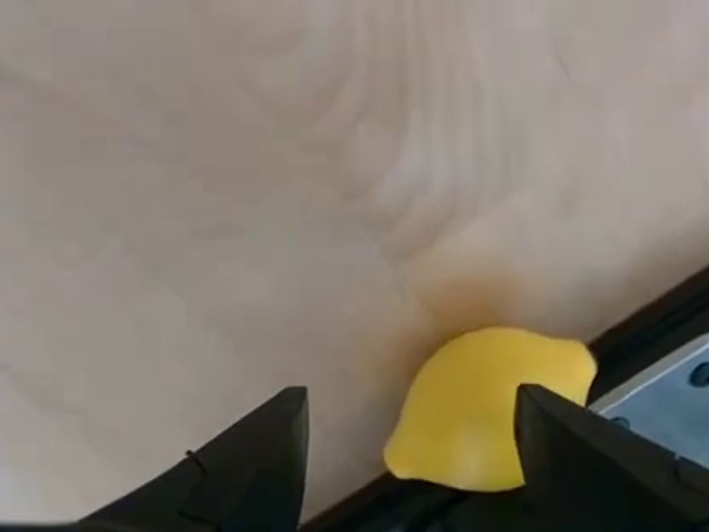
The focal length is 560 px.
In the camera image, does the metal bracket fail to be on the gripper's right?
no
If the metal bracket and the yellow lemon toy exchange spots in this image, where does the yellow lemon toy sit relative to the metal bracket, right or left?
right
